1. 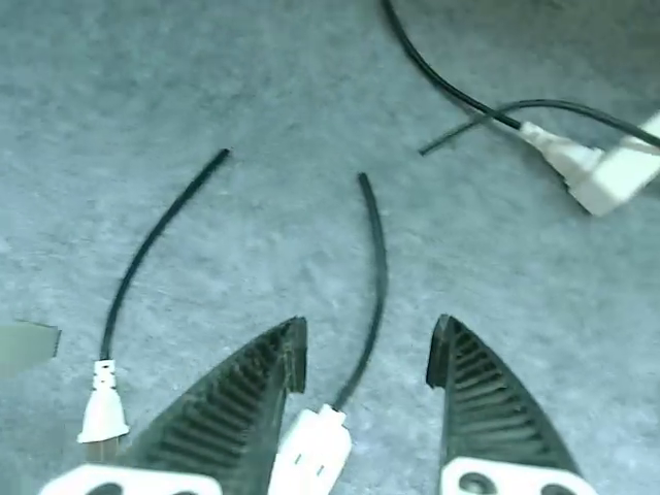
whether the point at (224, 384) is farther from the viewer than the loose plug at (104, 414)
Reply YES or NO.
NO
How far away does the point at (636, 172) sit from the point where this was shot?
0.210 metres
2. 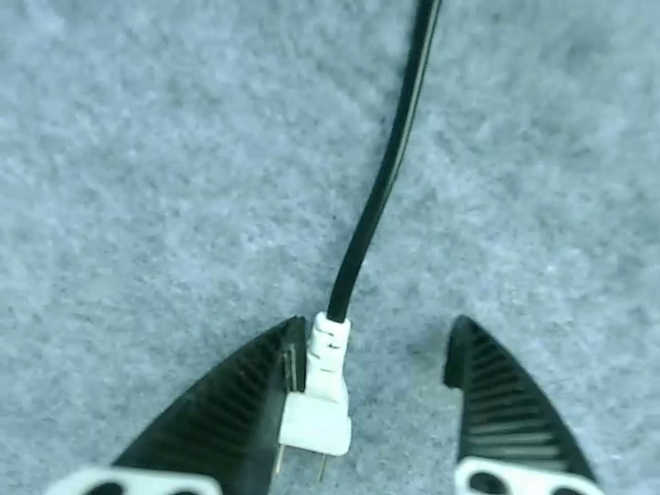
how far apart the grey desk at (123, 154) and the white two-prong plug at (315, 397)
0.081 metres
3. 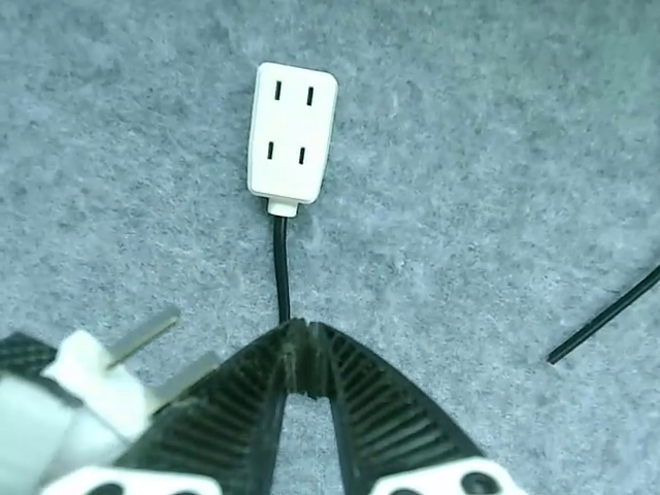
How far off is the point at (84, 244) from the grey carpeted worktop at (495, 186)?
0.180 metres
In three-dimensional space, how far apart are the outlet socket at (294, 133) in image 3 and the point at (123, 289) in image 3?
0.105 metres
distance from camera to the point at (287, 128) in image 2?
0.116 metres
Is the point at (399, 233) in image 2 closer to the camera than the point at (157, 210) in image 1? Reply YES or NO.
YES
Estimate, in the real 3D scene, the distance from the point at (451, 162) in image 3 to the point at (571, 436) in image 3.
0.134 metres
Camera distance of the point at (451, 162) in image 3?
0.197 metres
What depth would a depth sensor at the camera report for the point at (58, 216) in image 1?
0.252 metres
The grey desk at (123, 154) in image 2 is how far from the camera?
0.120 metres
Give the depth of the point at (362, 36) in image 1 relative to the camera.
0.252 metres
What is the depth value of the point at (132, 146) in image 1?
0.253 metres
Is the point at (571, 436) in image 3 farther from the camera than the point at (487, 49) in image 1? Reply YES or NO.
NO
